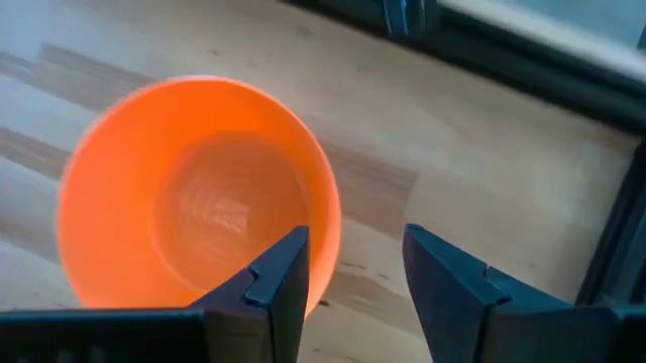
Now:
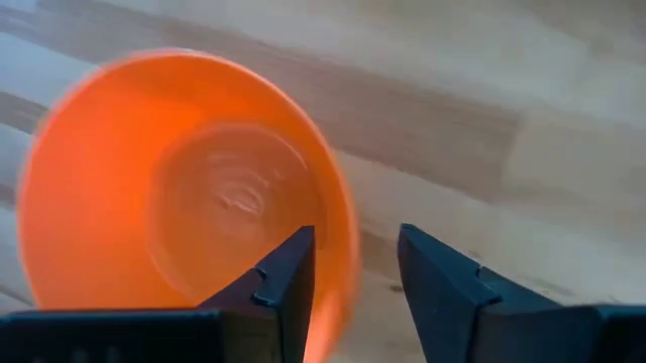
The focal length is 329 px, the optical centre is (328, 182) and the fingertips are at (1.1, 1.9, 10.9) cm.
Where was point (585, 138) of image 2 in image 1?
[456, 192]
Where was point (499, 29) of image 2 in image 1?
[400, 113]
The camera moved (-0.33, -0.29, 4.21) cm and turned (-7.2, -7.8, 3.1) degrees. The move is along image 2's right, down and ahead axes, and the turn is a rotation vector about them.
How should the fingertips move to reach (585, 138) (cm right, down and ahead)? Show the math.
Match in image 1: (456, 192)
Lens distortion: small
With the camera's turn undone = (456, 192) rotated by (7.2, 7.8, -3.1) degrees = (511, 141)
Parallax in x = 511 - 585 = -74 px
Pixels from centre = 511 - 328 = 183 px
Depth = (focal length * move right - pixels from centre * move ahead) / parallax = (329 * (-0.33) - 183 * 4.21) / (-74) = (-108.57 - 770.43) / (-74) = -879 / (-74) = 11.9 cm
Right of the camera = (x - centre x) * depth / focal length = (585 - 328) * 11.9 / 329 = 9.3 cm
Down from the camera = (y - centre y) * depth / focal length = (138 - 182) * 11.9 / 329 = -1.6 cm
From the fingertips = (right, down, depth) - fingertips = (9.3, -1.6, 11.9) - (1.1, 1.9, 10.9) = (8.2, -3.5, 1.0) cm
If I closed now, would that point be between the fingertips? no
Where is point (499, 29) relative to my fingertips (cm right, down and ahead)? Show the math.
Match in image 1: (400, 113)
Lens distortion: small
With the camera's turn undone = (400, 113) rotated by (7.2, 7.8, -3.1) degrees = (447, 59)
Parallax in x = 447 - 499 = -52 px
Pixels from centre = 447 - 328 = 119 px
Depth = (focal length * move right - pixels from centre * move ahead) / parallax = (329 * (-0.33) - 119 * 4.21) / (-52) = (-108.57 - 500.99) / (-52) = -609.56 / (-52) = 11.7 cm
Right of the camera = (x - centre x) * depth / focal length = (499 - 328) * 11.7 / 329 = 6.1 cm
Down from the camera = (y - centre y) * depth / focal length = (29 - 182) * 11.7 / 329 = -5.4 cm
From the fingertips = (right, down, depth) - fingertips = (6.1, -5.4, 11.7) - (1.1, 1.9, 10.9) = (5.0, -7.3, 0.8) cm
If I closed now, would that point be between the fingertips? no
